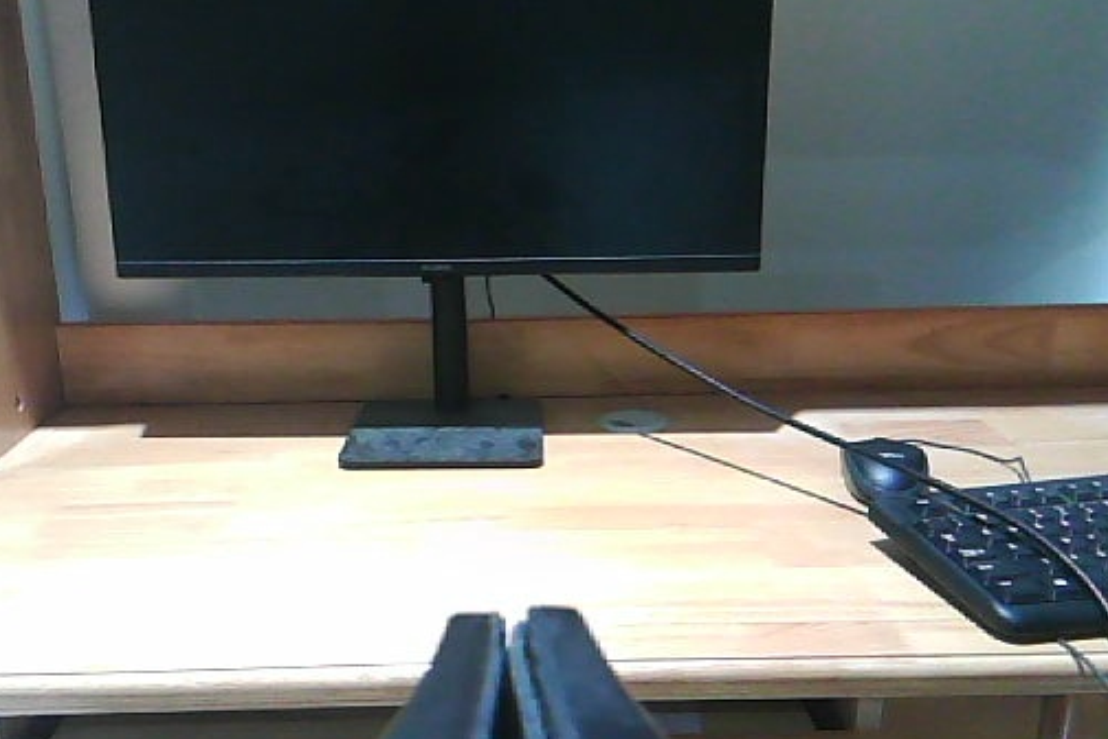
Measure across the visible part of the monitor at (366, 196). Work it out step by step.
Real size ~ 53.0 cm
Edge pixels: (108, 196), (761, 196)
Apparent size = 761 - 108 = 653 px
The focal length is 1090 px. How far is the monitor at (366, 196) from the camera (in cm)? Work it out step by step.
Depth = focal length * real size / apparent size = 1090 * 53.0 / 653 = 88.5 cm
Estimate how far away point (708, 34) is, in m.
0.86
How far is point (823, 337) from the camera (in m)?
1.09
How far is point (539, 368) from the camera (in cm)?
109.8
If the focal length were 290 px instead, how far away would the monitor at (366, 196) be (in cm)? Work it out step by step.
Depth = focal length * real size / apparent size = 290 * 53.0 / 653 = 23.5 cm
